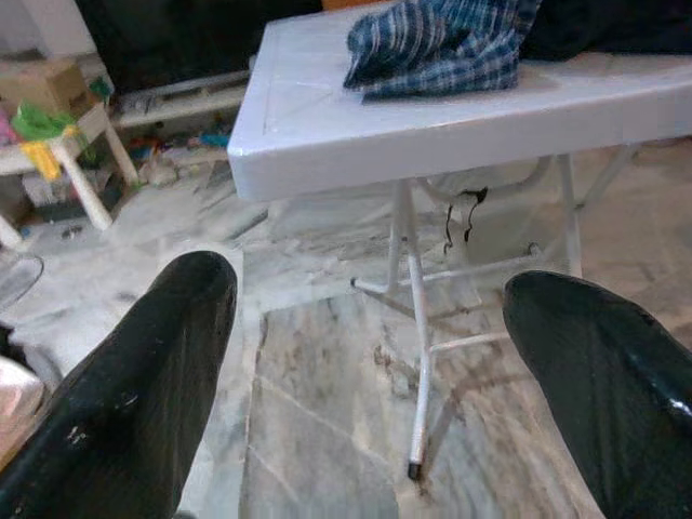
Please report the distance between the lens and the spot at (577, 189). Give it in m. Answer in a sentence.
The spot at (577, 189) is at a depth of 0.884 m.
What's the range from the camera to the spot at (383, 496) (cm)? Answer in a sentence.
The z-distance from the camera to the spot at (383, 496) is 84.7 cm.
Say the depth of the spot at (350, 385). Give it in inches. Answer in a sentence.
The estimated depth of the spot at (350, 385) from the camera is 41.4 in.
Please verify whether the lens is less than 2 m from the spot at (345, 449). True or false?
true
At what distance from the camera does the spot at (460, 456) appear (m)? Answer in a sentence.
The range from the camera to the spot at (460, 456) is 0.889 m.
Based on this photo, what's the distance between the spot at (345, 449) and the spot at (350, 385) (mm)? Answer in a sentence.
A straight line from the spot at (345, 449) to the spot at (350, 385) would be 159 mm long.
